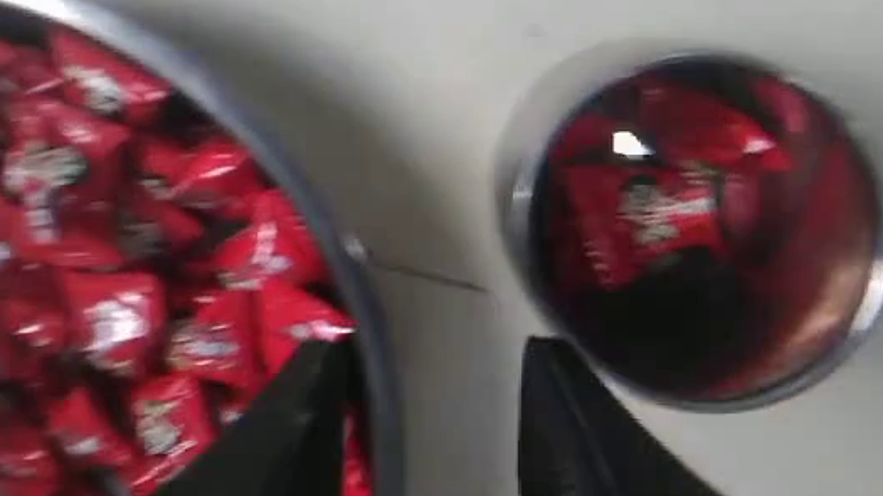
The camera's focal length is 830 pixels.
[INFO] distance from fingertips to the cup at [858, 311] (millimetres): 82
